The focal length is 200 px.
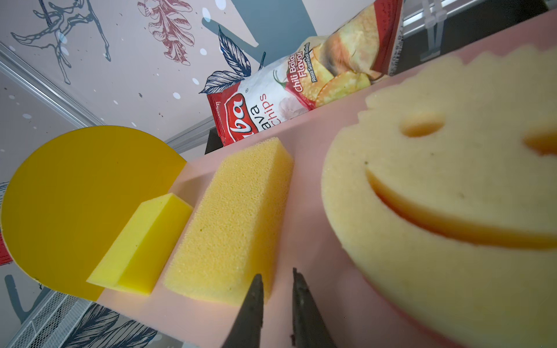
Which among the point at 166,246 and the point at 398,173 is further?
the point at 166,246

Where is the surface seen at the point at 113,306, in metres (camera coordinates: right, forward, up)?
(-0.161, 0.192, -0.124)

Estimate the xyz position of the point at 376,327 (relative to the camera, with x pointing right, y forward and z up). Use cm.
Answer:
(4.0, 7.9, -5.9)

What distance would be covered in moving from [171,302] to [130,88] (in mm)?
467

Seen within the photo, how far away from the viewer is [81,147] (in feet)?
0.758

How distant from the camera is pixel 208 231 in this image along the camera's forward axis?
13.5cm

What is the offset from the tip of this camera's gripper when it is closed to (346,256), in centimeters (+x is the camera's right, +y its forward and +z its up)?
(3.7, 0.7, 0.9)

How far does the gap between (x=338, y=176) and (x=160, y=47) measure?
41.2cm

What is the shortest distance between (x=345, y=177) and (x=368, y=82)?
0.137 metres

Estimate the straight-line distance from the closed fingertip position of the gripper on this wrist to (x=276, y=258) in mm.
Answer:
29

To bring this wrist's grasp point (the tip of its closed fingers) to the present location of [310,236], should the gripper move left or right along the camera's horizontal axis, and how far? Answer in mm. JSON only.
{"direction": "right", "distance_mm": 21}

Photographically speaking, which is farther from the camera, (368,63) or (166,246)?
(166,246)

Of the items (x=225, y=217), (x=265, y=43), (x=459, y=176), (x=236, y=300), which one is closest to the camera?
(x=459, y=176)

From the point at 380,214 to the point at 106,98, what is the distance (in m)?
0.641

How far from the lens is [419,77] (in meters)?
0.095

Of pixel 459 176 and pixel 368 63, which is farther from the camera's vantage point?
pixel 368 63

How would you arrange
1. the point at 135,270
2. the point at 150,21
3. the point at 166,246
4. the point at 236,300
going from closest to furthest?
1. the point at 236,300
2. the point at 135,270
3. the point at 166,246
4. the point at 150,21

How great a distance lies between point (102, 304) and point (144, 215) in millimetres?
96

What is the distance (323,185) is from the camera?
88 millimetres

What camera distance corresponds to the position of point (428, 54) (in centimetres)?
19.8

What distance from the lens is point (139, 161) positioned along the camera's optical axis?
0.913 feet

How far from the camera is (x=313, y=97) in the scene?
207mm

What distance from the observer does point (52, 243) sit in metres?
0.200

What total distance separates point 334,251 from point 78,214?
27.8 cm

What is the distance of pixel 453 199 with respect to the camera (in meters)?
0.057

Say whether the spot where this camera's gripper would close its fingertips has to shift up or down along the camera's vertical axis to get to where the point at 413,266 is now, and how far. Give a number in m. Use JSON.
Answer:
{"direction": "up", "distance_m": 0.026}

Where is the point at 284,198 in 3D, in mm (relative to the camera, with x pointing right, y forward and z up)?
(5, 150, -19)
